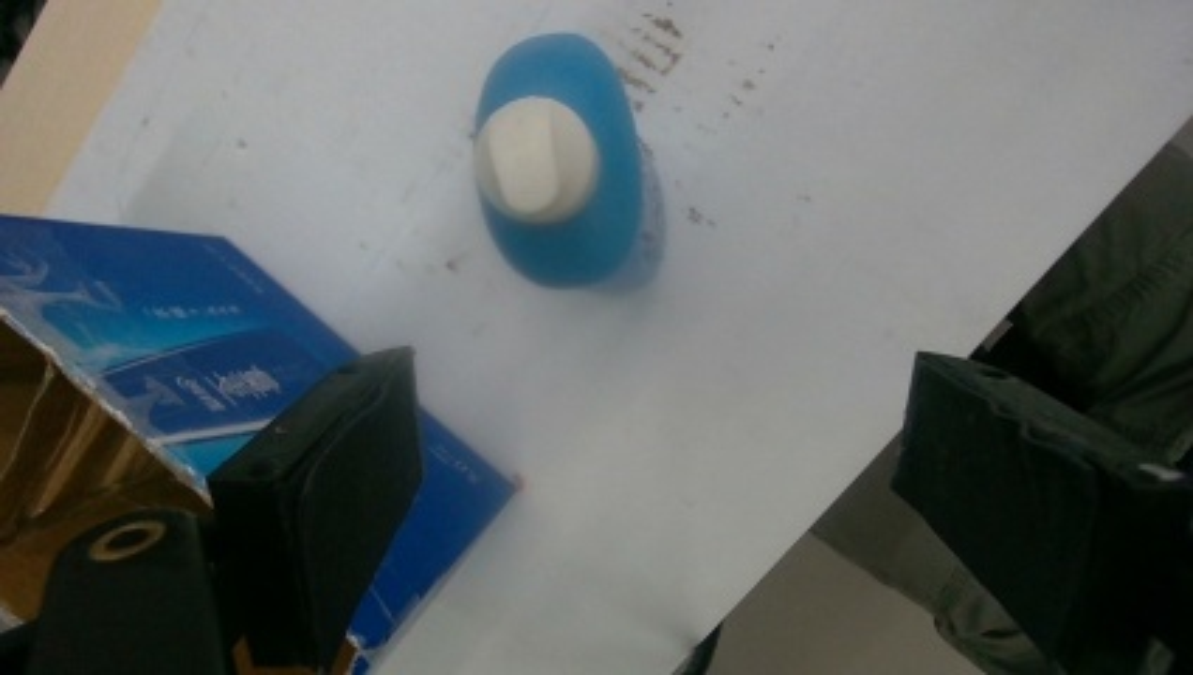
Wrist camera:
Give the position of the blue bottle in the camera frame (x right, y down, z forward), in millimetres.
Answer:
-8, -42, 155
